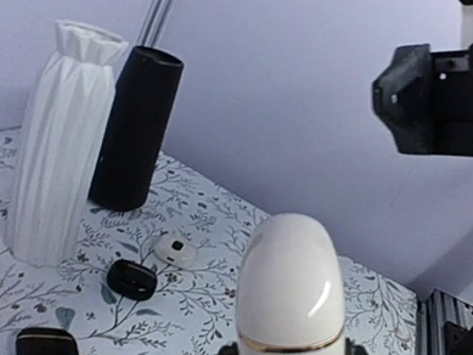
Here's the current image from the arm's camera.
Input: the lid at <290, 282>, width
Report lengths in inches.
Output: 0.8 inches
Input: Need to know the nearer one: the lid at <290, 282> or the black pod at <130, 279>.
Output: The lid
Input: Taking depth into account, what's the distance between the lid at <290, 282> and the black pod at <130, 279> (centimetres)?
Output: 37.4 centimetres
